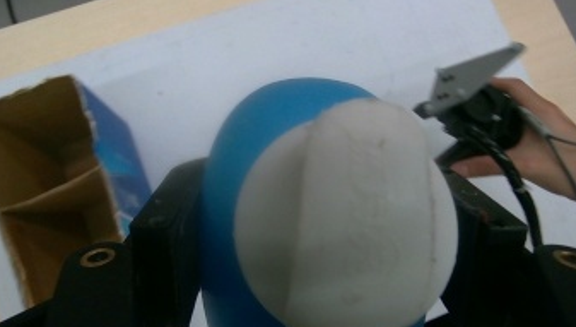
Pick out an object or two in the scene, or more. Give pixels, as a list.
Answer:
- divider [53,204]

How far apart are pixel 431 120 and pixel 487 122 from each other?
198 mm

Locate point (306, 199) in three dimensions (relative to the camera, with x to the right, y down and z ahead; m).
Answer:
(0.003, 0.006, 0.061)

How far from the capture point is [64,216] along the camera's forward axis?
0.422m

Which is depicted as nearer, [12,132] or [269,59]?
[12,132]

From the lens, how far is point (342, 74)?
540mm

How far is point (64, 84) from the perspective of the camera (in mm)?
354

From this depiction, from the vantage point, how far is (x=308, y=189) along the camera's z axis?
61 mm

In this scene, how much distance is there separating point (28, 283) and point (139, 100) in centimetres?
27.4

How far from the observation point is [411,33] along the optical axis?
1.830 feet

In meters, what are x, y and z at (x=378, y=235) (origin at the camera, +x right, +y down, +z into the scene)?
(0.015, 0.012, 0.061)

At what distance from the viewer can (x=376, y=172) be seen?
61mm

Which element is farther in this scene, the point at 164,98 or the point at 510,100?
the point at 164,98

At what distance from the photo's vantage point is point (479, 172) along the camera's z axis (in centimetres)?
36.2

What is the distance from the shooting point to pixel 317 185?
0.199ft

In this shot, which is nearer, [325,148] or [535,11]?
[325,148]

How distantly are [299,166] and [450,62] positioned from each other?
567 mm

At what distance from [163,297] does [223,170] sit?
0.028 metres
